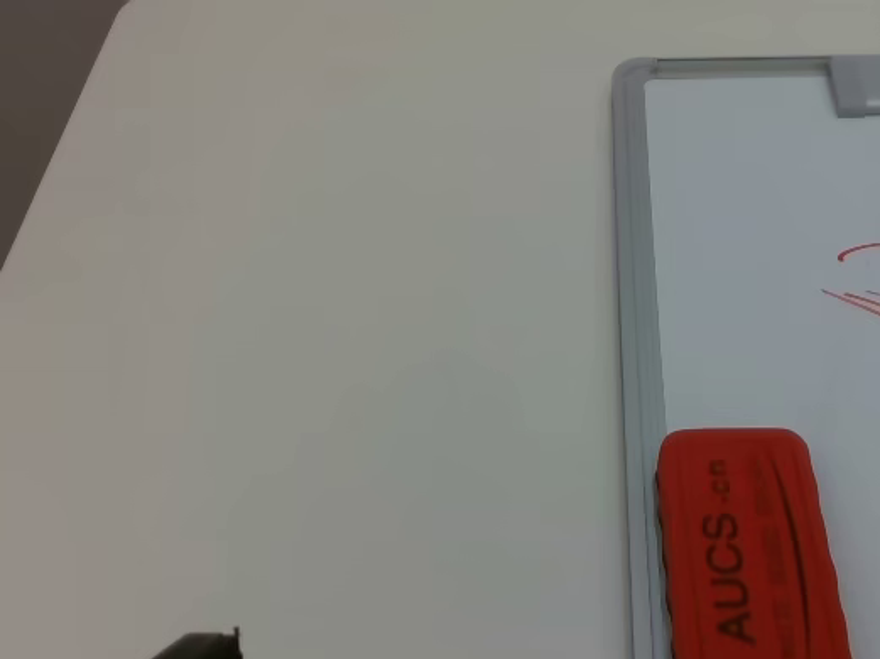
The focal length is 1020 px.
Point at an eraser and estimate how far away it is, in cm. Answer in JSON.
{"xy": [747, 577], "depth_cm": 33.5}
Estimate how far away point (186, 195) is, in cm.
48.1
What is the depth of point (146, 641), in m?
0.342
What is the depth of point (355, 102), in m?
0.526
